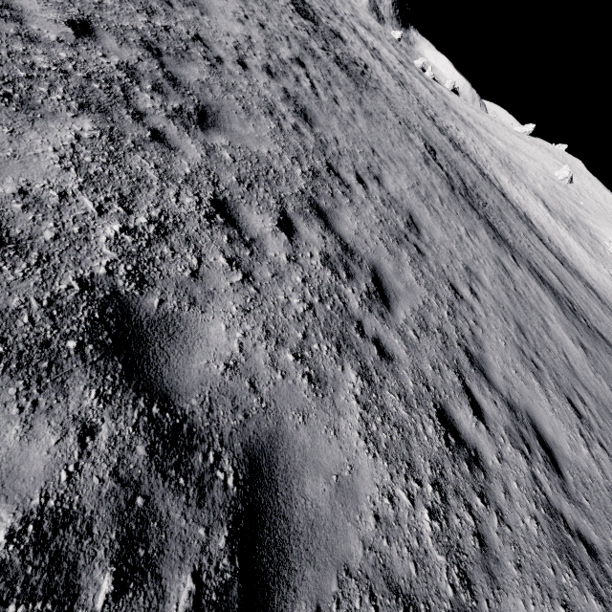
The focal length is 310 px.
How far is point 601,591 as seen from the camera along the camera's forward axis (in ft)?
13.1

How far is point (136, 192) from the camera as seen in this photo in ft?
10.7

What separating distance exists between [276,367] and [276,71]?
31.6ft

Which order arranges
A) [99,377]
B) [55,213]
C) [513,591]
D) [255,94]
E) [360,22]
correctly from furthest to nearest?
[360,22]
[255,94]
[513,591]
[55,213]
[99,377]

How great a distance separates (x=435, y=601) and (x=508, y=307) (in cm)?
849

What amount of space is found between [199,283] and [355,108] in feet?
41.1

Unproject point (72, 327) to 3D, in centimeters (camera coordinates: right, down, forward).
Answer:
(-165, 15, 216)

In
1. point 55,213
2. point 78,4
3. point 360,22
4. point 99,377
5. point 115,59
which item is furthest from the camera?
point 360,22

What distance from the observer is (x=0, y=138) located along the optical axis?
2713 millimetres

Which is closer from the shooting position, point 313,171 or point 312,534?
point 312,534

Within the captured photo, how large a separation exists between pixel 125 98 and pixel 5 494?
466 centimetres

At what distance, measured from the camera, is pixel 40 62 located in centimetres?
356

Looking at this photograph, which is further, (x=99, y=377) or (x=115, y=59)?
(x=115, y=59)

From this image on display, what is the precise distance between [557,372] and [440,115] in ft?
130

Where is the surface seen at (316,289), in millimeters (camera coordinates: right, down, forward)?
(136, -227, 4156)

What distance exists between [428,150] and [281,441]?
63.3 feet

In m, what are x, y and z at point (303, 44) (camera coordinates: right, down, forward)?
(-0.11, -11.73, 13.72)

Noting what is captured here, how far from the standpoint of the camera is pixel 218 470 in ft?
7.13

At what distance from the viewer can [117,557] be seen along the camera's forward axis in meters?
1.62

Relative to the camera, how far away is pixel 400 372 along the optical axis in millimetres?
4188

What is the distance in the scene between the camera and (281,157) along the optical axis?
5957 millimetres

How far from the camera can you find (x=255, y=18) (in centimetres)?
1122

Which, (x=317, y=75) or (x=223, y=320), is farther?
(x=317, y=75)
